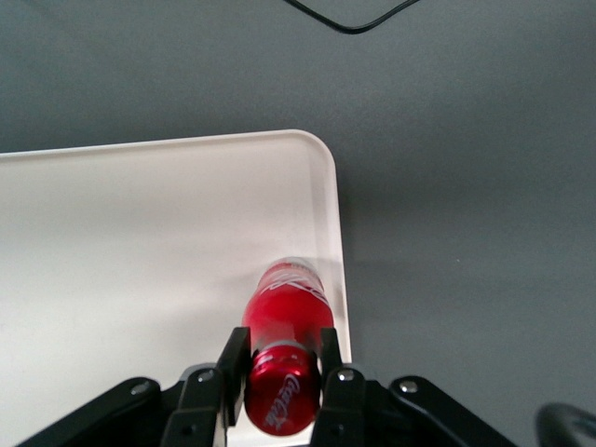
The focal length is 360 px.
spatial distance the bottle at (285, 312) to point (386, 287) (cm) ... 16
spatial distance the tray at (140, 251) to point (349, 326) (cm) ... 19
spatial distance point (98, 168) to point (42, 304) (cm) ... 12
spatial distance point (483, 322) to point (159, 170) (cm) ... 31
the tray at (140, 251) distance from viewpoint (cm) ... 29
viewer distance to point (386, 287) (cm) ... 31
